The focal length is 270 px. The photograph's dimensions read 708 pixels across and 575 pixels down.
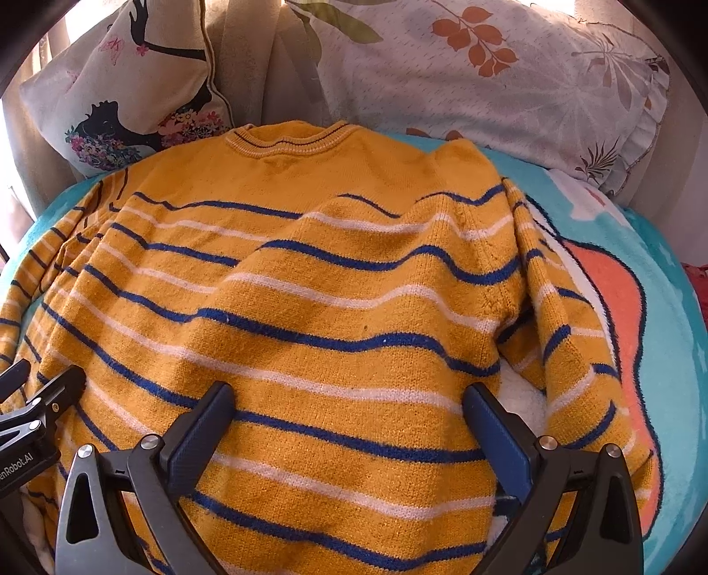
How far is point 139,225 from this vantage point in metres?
0.152

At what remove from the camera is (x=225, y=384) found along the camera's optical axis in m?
0.098

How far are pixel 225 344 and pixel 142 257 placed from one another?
0.356 feet

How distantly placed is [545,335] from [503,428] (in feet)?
0.141

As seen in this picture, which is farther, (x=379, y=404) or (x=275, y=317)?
(x=275, y=317)

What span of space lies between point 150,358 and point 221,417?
0.185ft

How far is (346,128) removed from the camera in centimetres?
20.6

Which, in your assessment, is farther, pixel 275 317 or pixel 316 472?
pixel 275 317

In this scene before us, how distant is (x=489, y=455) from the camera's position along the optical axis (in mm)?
77

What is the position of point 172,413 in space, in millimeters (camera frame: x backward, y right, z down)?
(-92, -76, 47)

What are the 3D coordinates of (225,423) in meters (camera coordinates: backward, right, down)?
(-0.091, -0.048, 0.046)

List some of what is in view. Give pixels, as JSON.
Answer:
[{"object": "leaf-print pillow", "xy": [509, 74]}]

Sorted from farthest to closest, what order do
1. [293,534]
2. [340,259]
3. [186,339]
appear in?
[340,259] > [186,339] > [293,534]

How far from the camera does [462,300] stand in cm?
10.6

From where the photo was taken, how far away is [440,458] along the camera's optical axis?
0.258 feet

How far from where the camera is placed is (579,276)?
0.149m

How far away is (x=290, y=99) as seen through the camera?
276 millimetres
